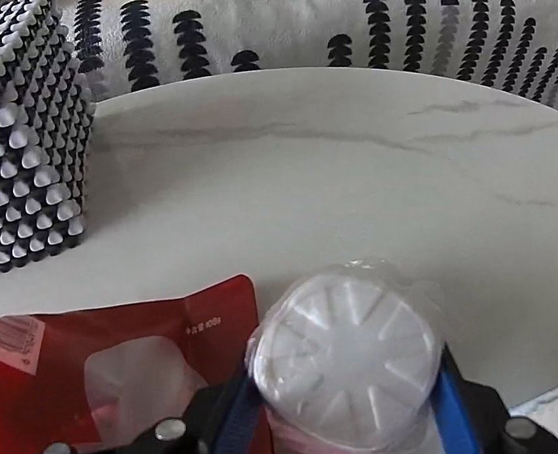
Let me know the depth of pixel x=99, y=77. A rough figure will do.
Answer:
0.32 m.
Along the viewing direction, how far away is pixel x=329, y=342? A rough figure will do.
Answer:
0.10 m.
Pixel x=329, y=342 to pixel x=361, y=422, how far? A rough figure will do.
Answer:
0.02 m.
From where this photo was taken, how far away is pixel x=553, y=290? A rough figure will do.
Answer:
0.17 m.
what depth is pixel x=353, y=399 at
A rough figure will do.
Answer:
0.09 m.
